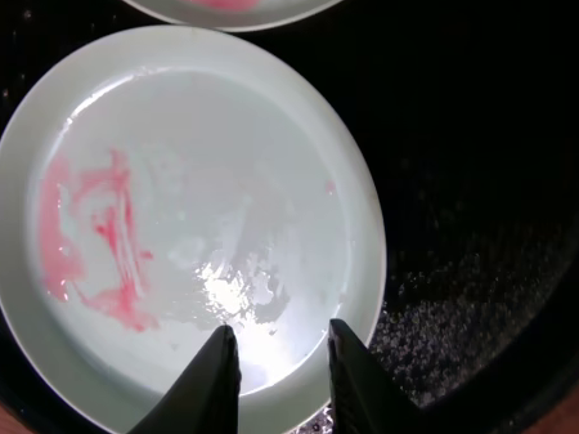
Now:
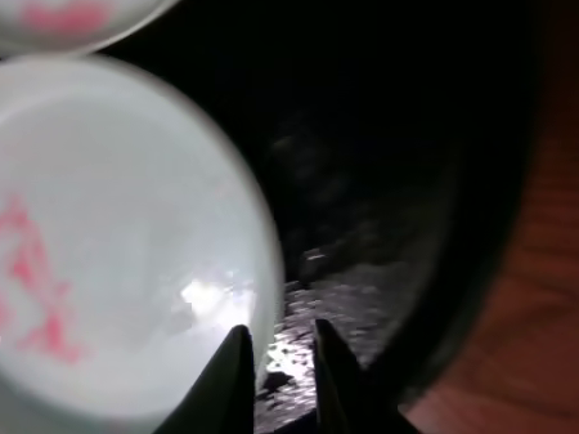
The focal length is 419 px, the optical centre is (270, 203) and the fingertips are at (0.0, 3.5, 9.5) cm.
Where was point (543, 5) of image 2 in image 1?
out of view
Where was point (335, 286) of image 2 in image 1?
[427, 314]
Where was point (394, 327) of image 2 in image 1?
[479, 368]
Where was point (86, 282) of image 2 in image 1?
[171, 256]
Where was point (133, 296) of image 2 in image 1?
[215, 279]
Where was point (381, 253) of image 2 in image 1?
[482, 289]
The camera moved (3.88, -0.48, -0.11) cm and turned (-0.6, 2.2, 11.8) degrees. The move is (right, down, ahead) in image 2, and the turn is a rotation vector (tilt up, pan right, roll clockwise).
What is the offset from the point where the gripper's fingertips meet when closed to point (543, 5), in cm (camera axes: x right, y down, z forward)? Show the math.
Match in image 1: out of view, so can't triangulate
Depth by eye ≈ 14.8 cm
Right of the camera ≈ 9.8 cm
Down from the camera ≈ -7.1 cm
From the fingertips = (right, down, depth) - fingertips = (9.8, -7.1, 14.8) - (0.0, 3.5, 9.5) = (9.8, -10.6, 5.3) cm
Would the fingertips close on that exact spot? no
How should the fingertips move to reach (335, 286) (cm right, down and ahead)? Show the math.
Match in image 1: (427, 314)
Lens distortion: small
Without the rotation = (427, 314) rotated by (0.6, -2.2, -11.8) degrees = (427, 276)
Parallax in x = 427 - 335 = 92 px
Pixels from centre = 427 - 270 = 157 px
Depth = (focal length * move right - pixels from centre * move ahead) / parallax = (419 * 3.88 - 157 * (-0.11)) / 92 = (1625.72 - (-17.27)) / 92 = 1642.99 / 92 = 17.9 cm
Right of the camera = (x - centre x) * depth / focal length = (335 - 270) * 17.9 / 419 = 2.8 cm
Down from the camera = (y - centre y) * depth / focal length = (286 - 203) * 17.9 / 419 = 3.5 cm
From the fingertips = (right, down, depth) - fingertips = (2.8, 3.5, 17.9) - (0.0, 3.5, 9.5) = (2.8, 0.0, 8.4) cm
Would the fingertips close on that exact spot? no
